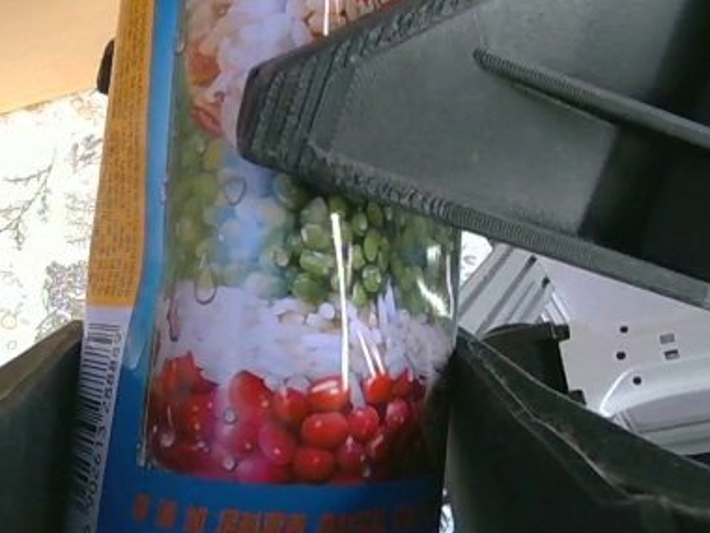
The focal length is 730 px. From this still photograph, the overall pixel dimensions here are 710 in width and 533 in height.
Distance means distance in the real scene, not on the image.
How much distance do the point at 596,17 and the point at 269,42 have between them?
47mm

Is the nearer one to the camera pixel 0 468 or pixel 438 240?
pixel 0 468

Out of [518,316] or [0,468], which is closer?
[0,468]

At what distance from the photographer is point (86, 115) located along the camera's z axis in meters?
0.487

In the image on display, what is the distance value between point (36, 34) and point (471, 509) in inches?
13.16

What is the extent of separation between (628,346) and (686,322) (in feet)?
0.125

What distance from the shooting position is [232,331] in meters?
0.101

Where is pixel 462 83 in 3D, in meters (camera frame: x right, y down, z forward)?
(0.014, -0.025, 0.099)

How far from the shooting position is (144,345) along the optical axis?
10.4cm

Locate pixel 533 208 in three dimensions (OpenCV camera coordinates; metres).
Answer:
(0.027, -0.009, 0.113)

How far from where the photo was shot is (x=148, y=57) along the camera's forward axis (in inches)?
4.35

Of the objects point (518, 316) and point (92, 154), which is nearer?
point (92, 154)

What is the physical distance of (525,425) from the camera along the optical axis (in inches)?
3.68

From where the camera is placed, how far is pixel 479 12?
3.82 inches

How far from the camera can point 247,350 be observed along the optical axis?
10.0 cm

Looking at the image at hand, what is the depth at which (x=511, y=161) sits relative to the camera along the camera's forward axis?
108mm

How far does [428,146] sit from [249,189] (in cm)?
2.6

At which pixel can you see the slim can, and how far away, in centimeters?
(253, 388), 10.0 centimeters
